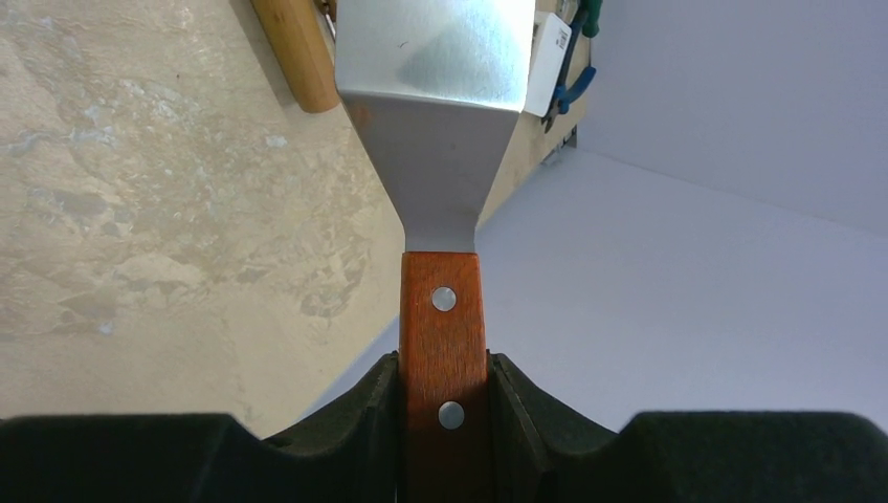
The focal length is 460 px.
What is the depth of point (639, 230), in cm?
62.0
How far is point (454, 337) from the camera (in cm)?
11.6
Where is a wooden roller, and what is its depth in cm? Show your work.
Pixel: (304, 52)
Endpoints: (278, 60), (324, 40)
Size in the image = √((324 − 278)² + (60 − 40)²) = 50 px
Physical size ≈ 3.0 cm
Depth = focal length × physical size / size in the image = 460 × 3.0 / 50 = 27.6 cm
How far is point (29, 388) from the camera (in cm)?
23.9
